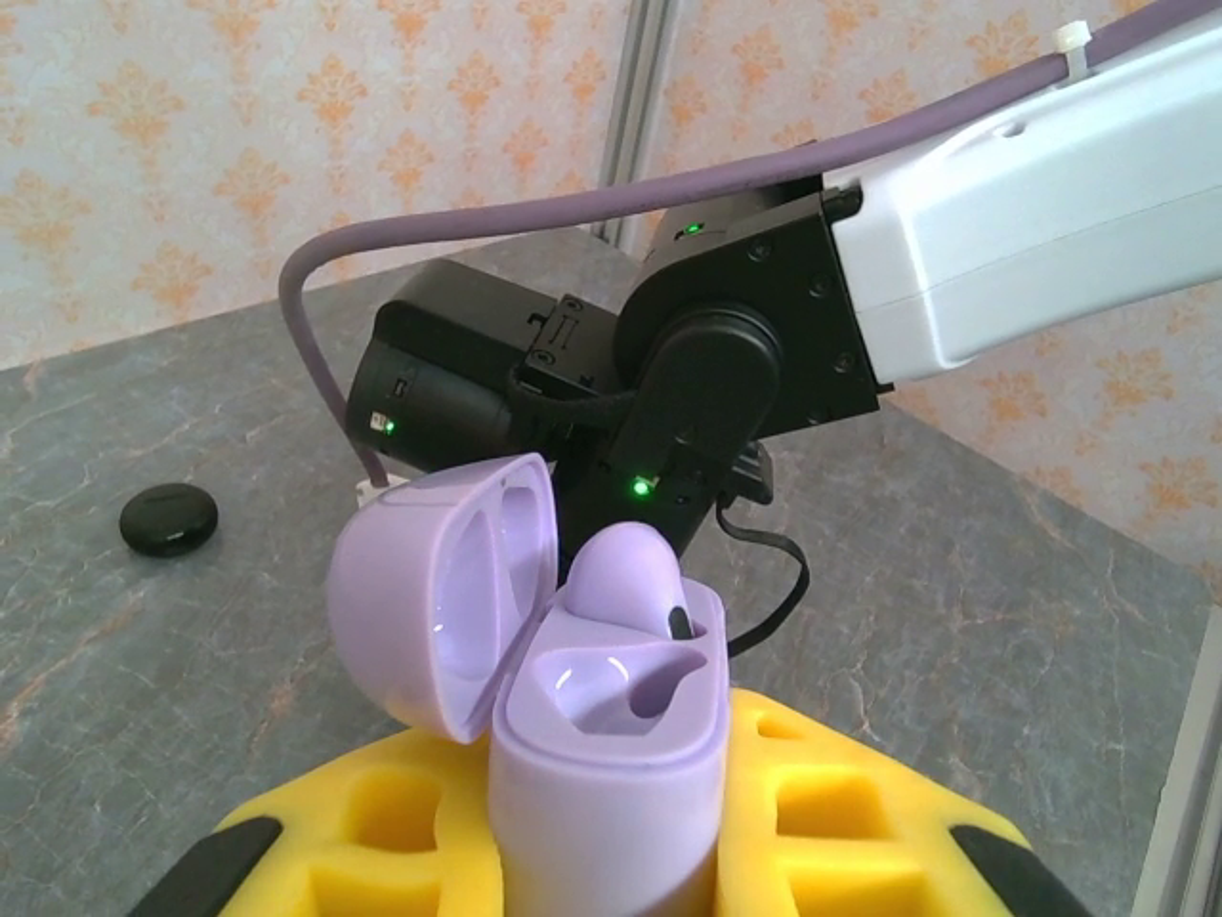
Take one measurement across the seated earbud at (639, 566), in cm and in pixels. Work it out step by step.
Physical size ~ 1.2 cm
Edges: (625, 626), (649, 528)
Size in pixels = sqrt((649 - 625)**2 + (626 - 528)**2) = 101 px
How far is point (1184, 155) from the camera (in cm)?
15.8
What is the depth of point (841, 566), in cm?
51.2
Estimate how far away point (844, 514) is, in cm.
55.5
